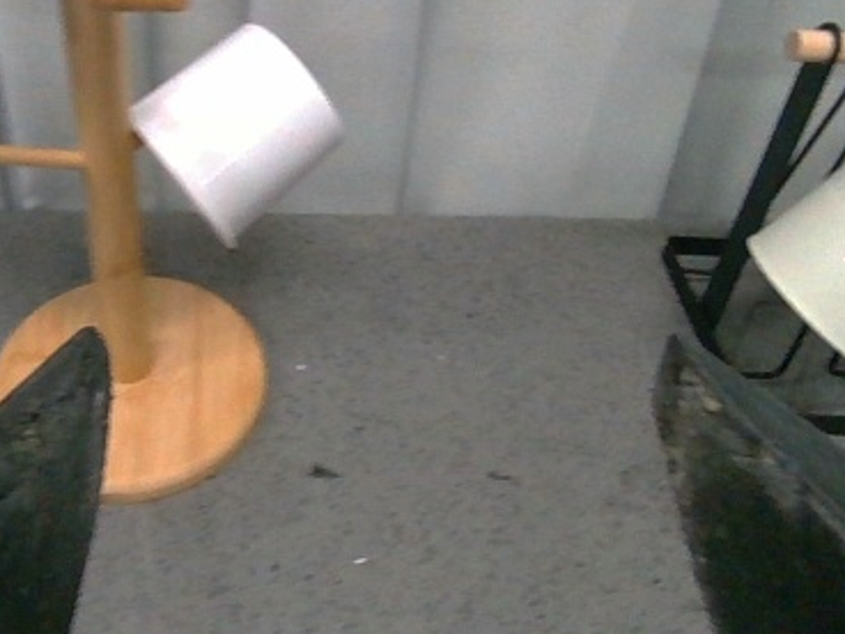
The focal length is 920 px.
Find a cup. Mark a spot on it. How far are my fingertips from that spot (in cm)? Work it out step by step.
Where the fingertips would meet: pixel (380, 362), depth ≈ 10.2 cm
Cup: pixel (239, 122), depth ≈ 35.4 cm
Forward = object depth - fingertip depth = 35.4 - 10.2 = 25.2 cm
Right of the fingertips ≈ -2.9 cm
Down from the fingertips ≈ -4.7 cm
Straight-line distance = √(forward² + right² + down²) = √(25.2² + (-2.9)² + (-4.7)²) = 25.8 cm
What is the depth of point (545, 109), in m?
0.528
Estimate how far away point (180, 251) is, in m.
0.531
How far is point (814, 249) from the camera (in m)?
0.387
